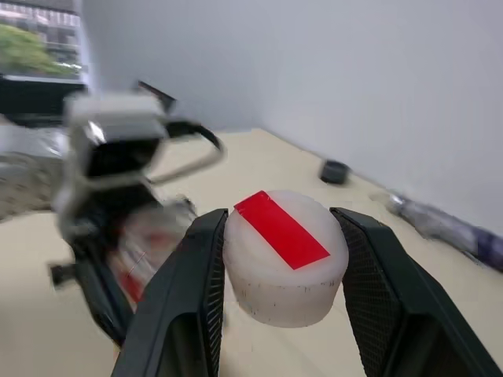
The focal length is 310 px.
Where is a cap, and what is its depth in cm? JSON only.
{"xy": [284, 255], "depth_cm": 7.9}
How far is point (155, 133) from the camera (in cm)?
16.2
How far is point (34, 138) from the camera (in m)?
0.20
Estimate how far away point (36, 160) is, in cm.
19.7
